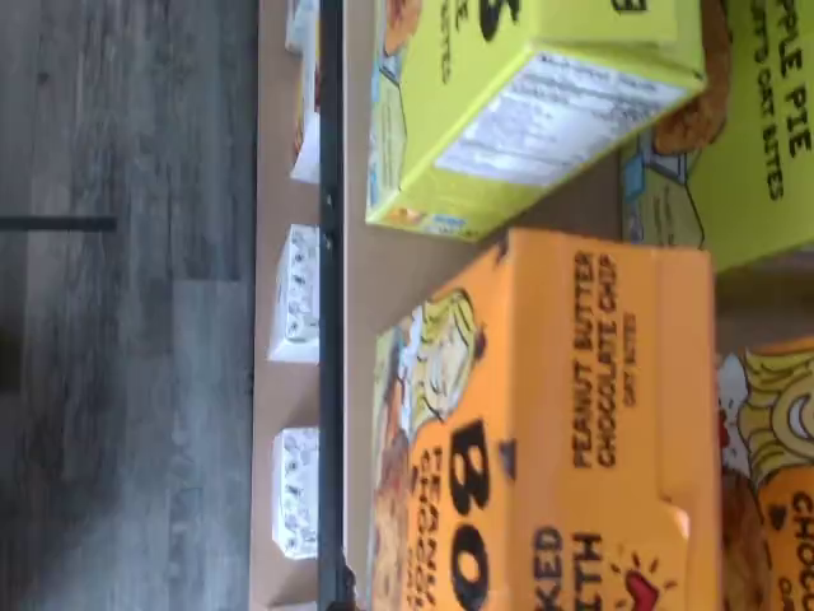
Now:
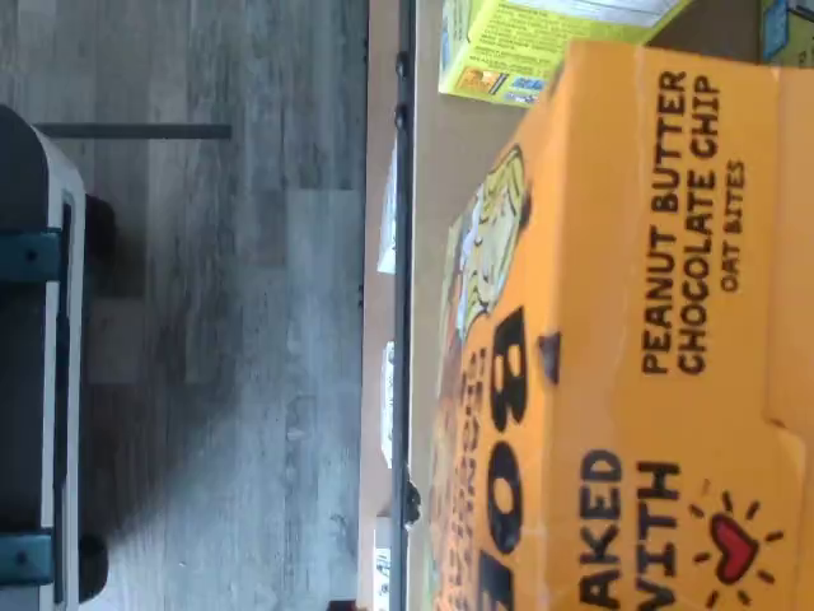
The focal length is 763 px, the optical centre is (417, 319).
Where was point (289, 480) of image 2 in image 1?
[173, 575]
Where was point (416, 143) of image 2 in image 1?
[349, 264]
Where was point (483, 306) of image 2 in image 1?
[435, 412]
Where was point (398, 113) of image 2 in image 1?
[327, 239]
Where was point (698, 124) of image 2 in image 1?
[603, 288]
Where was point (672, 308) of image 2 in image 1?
[591, 419]
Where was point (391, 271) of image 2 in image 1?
[284, 360]
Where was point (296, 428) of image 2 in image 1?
[181, 521]
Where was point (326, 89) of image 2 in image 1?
[213, 185]
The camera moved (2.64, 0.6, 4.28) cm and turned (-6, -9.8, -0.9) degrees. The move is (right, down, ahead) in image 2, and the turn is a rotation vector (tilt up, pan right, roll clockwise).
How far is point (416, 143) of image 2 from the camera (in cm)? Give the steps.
Match in image 1: (349, 264)
Lens distortion: small
With the camera's turn undone = (349, 264) rotated by (6, 9.8, 0.9) degrees = (481, 183)
Shift in x = 481 - 416 = 65 px
Pixels from centre = 481 - 417 = 64 px
Depth = (focal length * move right - pixels from centre * move ahead) / shift = (763 * 2.64 - 64 * 4.28) / 65 = (2014.32 - 273.92) / 65 = 1740.4 / 65 = 26.8 cm
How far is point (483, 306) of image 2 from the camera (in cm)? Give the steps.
Match in image 1: (435, 412)
Lens distortion: small
With the camera's turn undone = (435, 412) rotated by (6, 9.8, 0.9) degrees = (566, 334)
Shift in x = 566 - 483 = 83 px
Pixels from centre = 566 - 417 = 149 px
Depth = (focal length * move right - pixels from centre * move ahead) / shift = (763 * 2.64 - 149 * 4.28) / 83 = (2014.32 - 637.72) / 83 = 1376.6 / 83 = 16.6 cm
